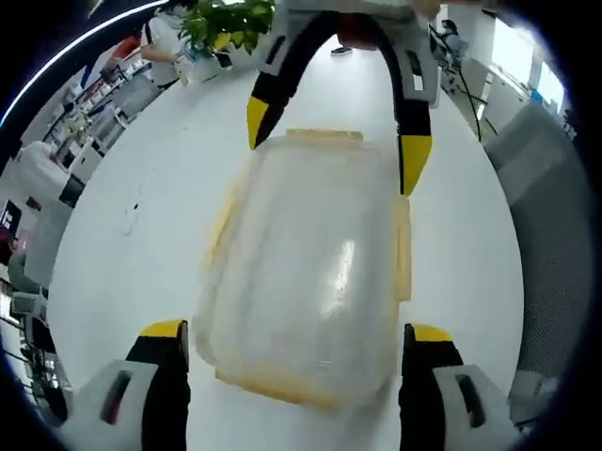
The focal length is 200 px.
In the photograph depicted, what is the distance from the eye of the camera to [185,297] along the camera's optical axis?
18.3 cm

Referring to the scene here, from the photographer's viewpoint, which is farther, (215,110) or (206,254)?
(215,110)

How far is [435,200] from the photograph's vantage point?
18.7 cm

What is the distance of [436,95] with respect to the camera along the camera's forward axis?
7.8 cm

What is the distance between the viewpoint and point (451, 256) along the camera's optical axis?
6.15 inches

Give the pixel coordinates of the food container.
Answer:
[306, 272]

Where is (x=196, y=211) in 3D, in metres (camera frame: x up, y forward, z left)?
(0.026, 0.237, 0.135)

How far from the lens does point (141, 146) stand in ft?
1.39

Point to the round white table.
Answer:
(122, 255)

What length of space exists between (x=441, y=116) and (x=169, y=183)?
20.35 inches

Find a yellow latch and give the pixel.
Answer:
(403, 249)

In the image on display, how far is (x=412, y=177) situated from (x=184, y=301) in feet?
0.78

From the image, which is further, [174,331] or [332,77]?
[332,77]

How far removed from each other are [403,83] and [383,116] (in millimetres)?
227

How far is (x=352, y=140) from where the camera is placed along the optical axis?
246 millimetres

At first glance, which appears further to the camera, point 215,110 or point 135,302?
point 215,110

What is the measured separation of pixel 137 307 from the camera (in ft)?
0.61

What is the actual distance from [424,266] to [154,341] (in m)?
0.21

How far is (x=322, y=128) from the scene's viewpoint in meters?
0.27

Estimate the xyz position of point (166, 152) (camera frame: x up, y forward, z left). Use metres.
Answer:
(0.174, 0.342, 0.290)

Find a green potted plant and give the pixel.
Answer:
(226,20)
